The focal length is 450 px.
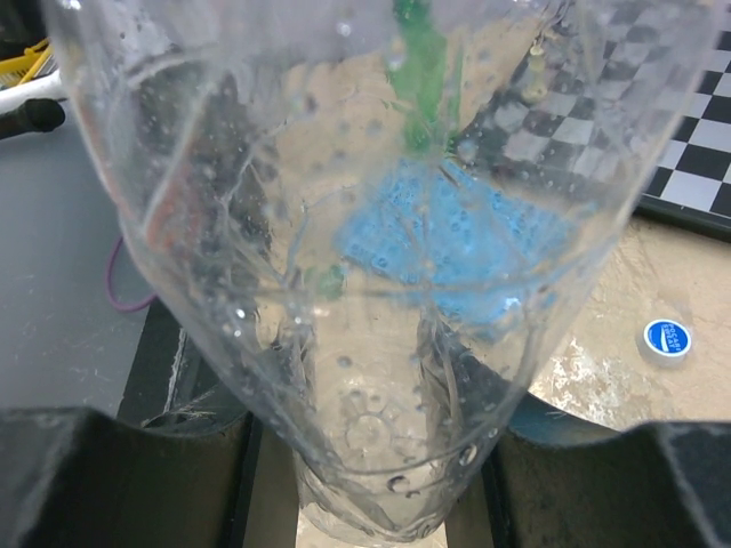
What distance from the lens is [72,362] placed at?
1.390 feet

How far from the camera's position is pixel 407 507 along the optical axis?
6.2 cm

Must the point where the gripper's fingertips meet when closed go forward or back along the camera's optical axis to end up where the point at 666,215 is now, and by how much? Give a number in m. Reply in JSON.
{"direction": "forward", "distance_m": 0.209}

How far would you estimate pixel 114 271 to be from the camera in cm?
48.2

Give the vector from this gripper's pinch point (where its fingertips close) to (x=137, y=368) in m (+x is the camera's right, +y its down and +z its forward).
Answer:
(-0.213, 0.061, 0.253)

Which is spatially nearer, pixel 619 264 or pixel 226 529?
pixel 226 529

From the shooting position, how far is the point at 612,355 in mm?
324

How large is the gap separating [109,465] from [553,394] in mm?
322

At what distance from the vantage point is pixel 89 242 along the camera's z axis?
51.8 cm

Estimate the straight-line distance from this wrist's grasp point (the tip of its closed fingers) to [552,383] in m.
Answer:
0.224

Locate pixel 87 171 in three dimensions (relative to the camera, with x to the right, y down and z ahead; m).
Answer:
(-0.390, -0.148, 0.604)

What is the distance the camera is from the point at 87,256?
506mm

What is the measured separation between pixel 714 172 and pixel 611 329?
0.165 meters

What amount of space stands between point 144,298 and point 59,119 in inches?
17.13

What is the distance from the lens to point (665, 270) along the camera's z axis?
0.351m

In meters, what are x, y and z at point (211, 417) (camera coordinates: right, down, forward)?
(-0.027, 0.023, 0.075)

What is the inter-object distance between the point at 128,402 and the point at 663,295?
446mm

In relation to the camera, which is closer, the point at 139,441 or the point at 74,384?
the point at 139,441

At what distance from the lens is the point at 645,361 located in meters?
0.317

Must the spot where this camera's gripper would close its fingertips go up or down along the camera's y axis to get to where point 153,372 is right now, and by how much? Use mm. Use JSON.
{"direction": "down", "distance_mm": 64}

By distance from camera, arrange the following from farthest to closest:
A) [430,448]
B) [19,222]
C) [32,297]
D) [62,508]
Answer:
1. [19,222]
2. [32,297]
3. [430,448]
4. [62,508]

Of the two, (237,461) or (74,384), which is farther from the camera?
(74,384)

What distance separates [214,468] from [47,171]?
0.740m

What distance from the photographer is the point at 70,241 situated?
20.78 inches

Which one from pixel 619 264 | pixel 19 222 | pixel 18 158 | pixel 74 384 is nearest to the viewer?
pixel 619 264

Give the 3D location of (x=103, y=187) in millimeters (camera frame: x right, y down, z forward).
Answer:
(-350, -120, 574)

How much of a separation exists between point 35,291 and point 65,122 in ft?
1.142
